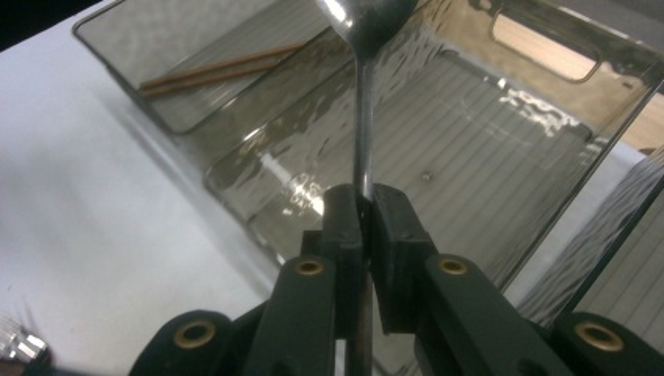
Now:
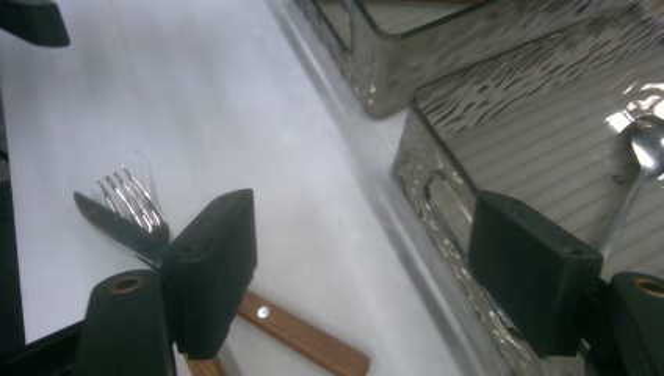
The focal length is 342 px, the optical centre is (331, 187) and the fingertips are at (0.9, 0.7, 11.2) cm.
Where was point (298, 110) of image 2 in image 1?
[155, 201]
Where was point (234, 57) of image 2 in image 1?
[89, 171]
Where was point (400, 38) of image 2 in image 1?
[190, 132]
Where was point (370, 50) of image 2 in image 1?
[182, 144]
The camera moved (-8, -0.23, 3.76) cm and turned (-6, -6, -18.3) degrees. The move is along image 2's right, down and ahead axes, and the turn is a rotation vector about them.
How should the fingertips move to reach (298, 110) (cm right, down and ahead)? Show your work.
Same point in image 1: (155, 201)
Lens distortion: small
With the camera's turn undone = (155, 201) rotated by (6, 6, 18.3) degrees = (206, 117)
Disparity in x = 206 - 298 = -92 px
Pixels from centre = 206 - 331 = -125 px
Depth = (focal length * move right - pixels from centre * move ahead) / disparity = (342 * (-8) - (-125) * 3.76) / (-92) = (-2736 - (-470)) / (-92) = -2266 / (-92) = 24.6 cm
Right of the camera = (x - centre x) * depth / focal length = (298 - 331) * 24.6 / 342 = -2.4 cm
Down from the camera = (y - centre y) * depth / focal length = (110 - 187) * 24.6 / 342 = -5.5 cm
Offset = (right, down, depth) - fingertips = (-2.4, -5.5, 24.6) - (0.9, 0.7, 11.2) = (-3.3, -6.2, 13.4) cm
Is that point where the fingertips would close? no
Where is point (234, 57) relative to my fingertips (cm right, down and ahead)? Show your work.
Same point in image 1: (89, 171)
Lens distortion: small
With the camera's turn undone = (89, 171) rotated by (6, 6, 18.3) degrees = (156, 71)
Disparity in x = 156 - 234 = -78 px
Pixels from centre = 156 - 331 = -175 px
Depth = (focal length * move right - pixels from centre * move ahead) / disparity = (342 * (-8) - (-175) * 3.76) / (-78) = (-2736 - (-658)) / (-78) = -2078 / (-78) = 26.6 cm
Right of the camera: about -7.6 cm
Down from the camera: about -10.3 cm
Offset = (right, down, depth) - fingertips = (-7.6, -10.3, 26.6) - (0.9, 0.7, 11.2) = (-8.5, -11.0, 15.4) cm
Is that point where the fingertips would close? no
